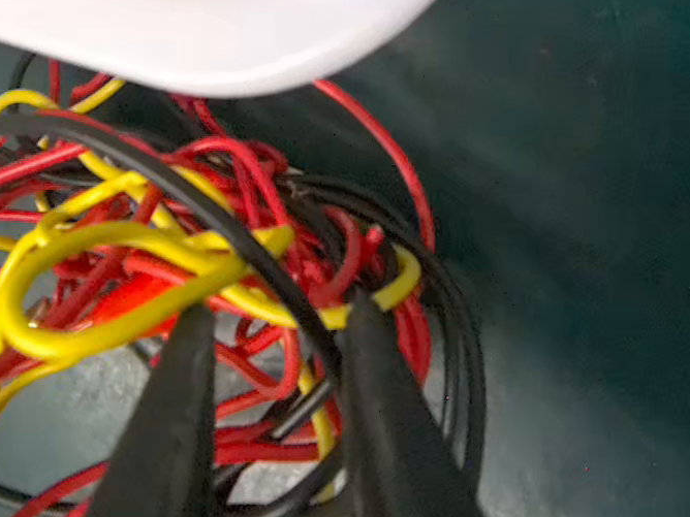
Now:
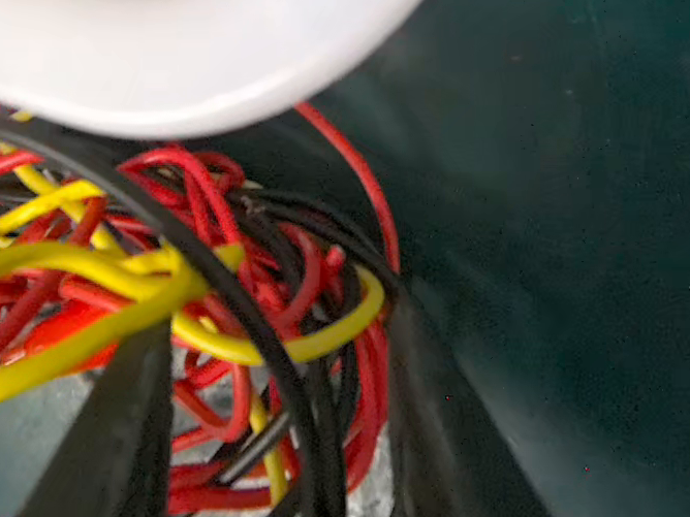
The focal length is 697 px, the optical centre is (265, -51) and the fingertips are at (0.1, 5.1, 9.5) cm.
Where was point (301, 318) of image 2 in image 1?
[343, 291]
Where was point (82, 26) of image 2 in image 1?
[162, 4]
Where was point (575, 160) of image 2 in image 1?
[598, 146]
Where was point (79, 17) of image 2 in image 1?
out of view
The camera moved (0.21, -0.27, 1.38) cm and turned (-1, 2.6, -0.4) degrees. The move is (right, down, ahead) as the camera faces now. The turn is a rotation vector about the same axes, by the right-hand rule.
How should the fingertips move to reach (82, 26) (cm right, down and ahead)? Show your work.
In image 1: (162, 4)
Lens distortion: small
Corrected for the turn = (162, 4) rotated by (1, -2.6, 0.4) degrees = (129, -9)
Shift in x = 129 - 82 = 47 px
Pixels from centre = 129 - 265 = -136 px
Depth = (focal length * move right - pixels from centre * move ahead) / shift = (697 * 0.21 - (-136) * 1.38) / 47 = (146.37 - (-187.68)) / 47 = 334.05 / 47 = 7.1 cm
Right of the camera = (x - centre x) * depth / focal length = (82 - 265) * 7.1 / 697 = -1.9 cm
Down from the camera = (y - centre y) * depth / focal length = (26 - (-51)) * 7.1 / 697 = 0.8 cm
Offset = (right, down, depth) - fingertips = (-1.9, 0.8, 7.1) - (0.1, 5.1, 9.5) = (-2.0, -4.3, -2.4) cm
Between the fingers? no
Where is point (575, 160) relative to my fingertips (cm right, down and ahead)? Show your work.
In image 1: (598, 146)
Lens distortion: small
Corrected for the turn = (598, 146) rotated by (1, -2.6, 0.4) degrees = (557, 131)
Shift in y = 131 - 160 = -29 px
Pixels from centre = 131 - (-51) = 182 px
Depth = (focal length * move down - pixels from centre * move ahead) / shift = (697 * (-0.27) - 182 * 1.38) / (-29) = (-188.19 - 251.16) / (-29) = -439.35 / (-29) = 15.2 cm
Right of the camera ~ 6.7 cm
Down from the camera ~ 4.3 cm
Offset = (right, down, depth) - fingertips = (6.7, 4.3, 15.2) - (0.1, 5.1, 9.5) = (6.6, -0.8, 5.7) cm
Between the fingers? no
